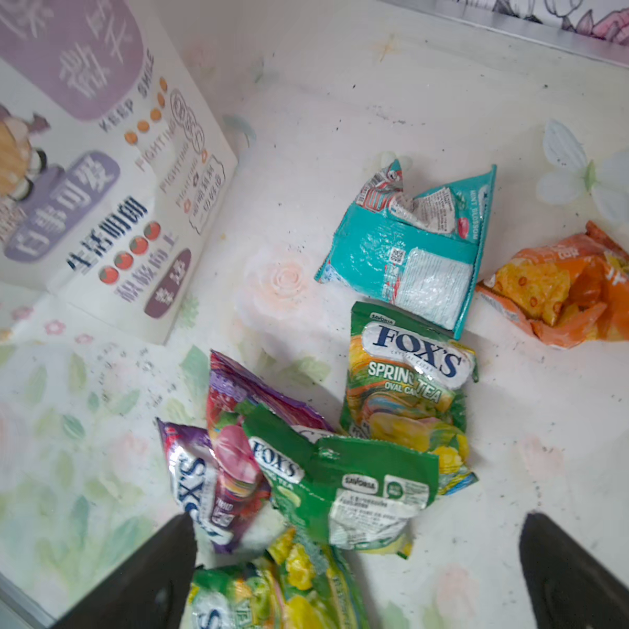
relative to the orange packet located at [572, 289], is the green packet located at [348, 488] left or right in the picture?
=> left
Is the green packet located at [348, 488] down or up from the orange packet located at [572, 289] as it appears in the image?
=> down
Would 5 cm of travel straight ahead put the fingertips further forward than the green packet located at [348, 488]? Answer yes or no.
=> no
